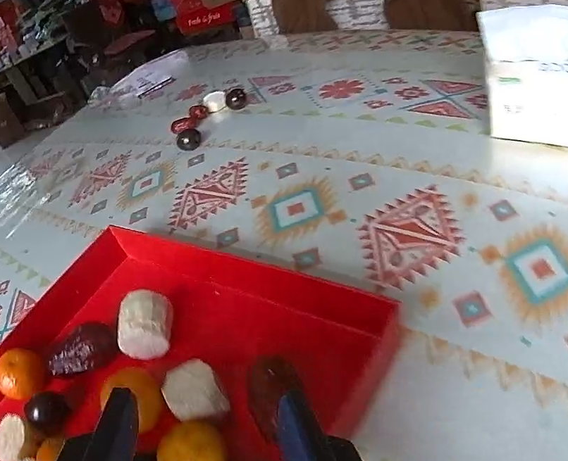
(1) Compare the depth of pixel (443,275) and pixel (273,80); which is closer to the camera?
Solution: Pixel (443,275), I think.
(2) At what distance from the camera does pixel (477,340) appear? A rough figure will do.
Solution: Roughly 21 cm.
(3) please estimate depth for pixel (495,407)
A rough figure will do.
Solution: It's about 18 cm away.
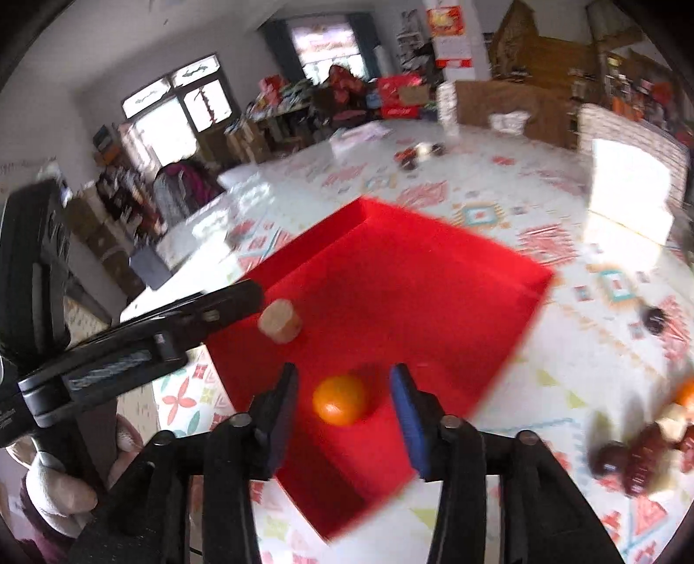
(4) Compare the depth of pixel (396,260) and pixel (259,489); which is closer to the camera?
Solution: Pixel (259,489), I think.
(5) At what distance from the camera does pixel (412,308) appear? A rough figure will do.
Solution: Roughly 22 cm.
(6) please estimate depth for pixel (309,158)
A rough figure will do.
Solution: It's about 64 cm away.
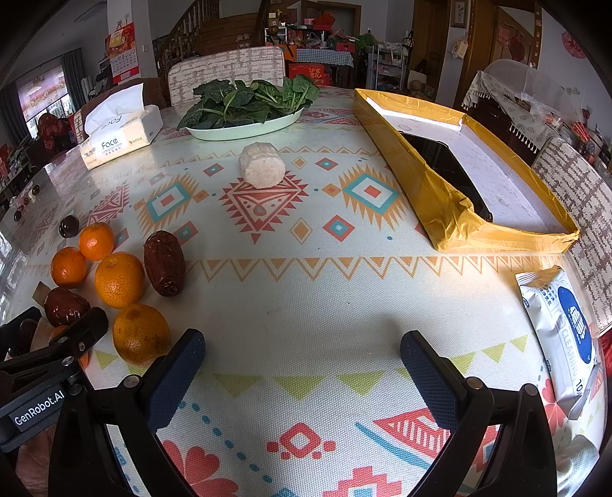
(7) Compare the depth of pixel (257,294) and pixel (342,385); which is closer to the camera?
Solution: Pixel (342,385), I think.
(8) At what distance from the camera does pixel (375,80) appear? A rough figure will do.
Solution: Roughly 266 cm.
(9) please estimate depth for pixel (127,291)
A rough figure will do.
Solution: It's about 11 cm away.
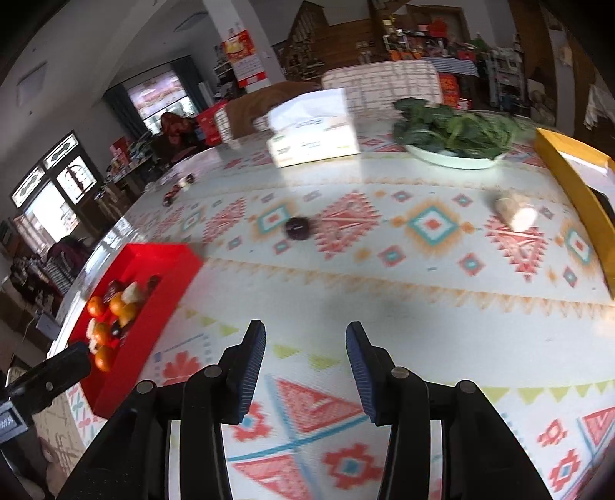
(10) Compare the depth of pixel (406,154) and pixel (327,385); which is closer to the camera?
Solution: Pixel (327,385), I think.
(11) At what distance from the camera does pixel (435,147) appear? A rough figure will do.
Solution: Roughly 25 cm.
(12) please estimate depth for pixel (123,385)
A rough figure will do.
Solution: It's about 17 cm away.
